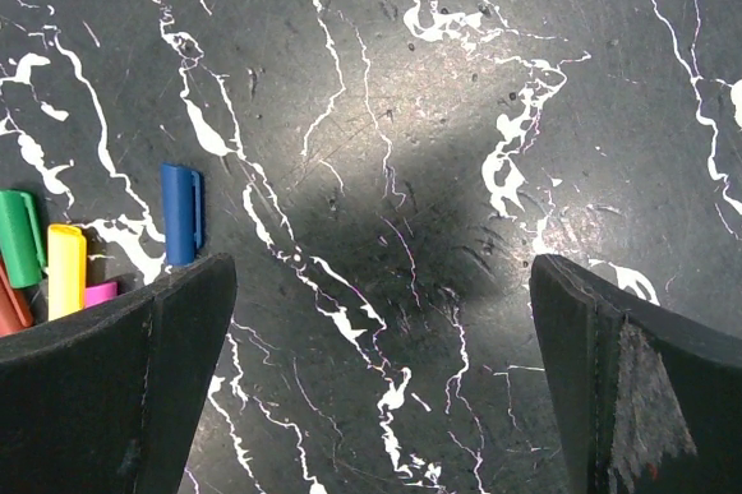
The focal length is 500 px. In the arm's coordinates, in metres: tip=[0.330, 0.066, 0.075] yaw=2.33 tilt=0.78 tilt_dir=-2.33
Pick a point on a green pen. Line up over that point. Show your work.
Green pen: pixel (21, 239)
Spot straight below the gripper: (393, 231)
Offset right in the picture ≈ -0.153 m
Offset up in the picture ≈ -0.003 m
Picture right, in the arm's axes = (cos(yaw), sin(yaw)) = (cos(2.33), sin(2.33)) = (-0.688, 0.725)
Picture up, in the arm's axes = (-sin(yaw), cos(yaw)) = (-0.725, -0.688)
Move = offset right · picture right + offset up · picture up = -0.153 · (-0.688, 0.725) + (-0.003) · (-0.725, -0.688) = (0.107, -0.109) m
New position = tip + move = (0.330, 0.066) + (0.107, -0.109) = (0.437, -0.043) m
Distance to move = √(0.107² + (-0.109)²) = 0.153 m
Already lined up (within 0.02 m)? 0.153 ≥ 0.02, so no
